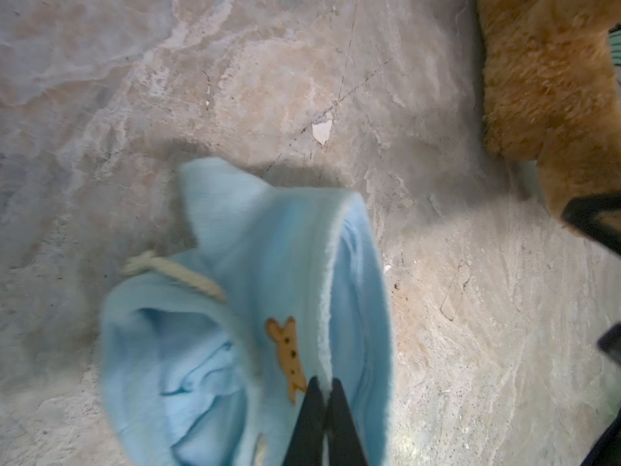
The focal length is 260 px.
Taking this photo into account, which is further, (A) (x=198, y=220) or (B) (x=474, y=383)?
(B) (x=474, y=383)

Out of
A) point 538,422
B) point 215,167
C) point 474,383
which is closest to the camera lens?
point 215,167

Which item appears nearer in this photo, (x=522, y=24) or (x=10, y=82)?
(x=10, y=82)

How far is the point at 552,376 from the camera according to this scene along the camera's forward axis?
0.280 metres

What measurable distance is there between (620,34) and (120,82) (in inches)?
29.69

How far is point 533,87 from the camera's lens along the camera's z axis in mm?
219

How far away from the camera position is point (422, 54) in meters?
0.250

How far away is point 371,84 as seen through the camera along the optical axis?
222 millimetres

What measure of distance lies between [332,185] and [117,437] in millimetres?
184

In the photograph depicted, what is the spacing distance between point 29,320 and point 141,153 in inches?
3.62

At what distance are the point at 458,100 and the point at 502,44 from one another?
5.2 cm

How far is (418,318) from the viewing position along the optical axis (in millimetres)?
216

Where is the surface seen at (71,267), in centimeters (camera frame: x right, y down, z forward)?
(-12.0, 1.6, 13.6)

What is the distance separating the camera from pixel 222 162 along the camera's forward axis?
159mm

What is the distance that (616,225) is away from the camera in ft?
0.473

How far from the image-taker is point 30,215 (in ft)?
0.434

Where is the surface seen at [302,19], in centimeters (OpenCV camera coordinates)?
(-0.6, -15.1, 20.2)
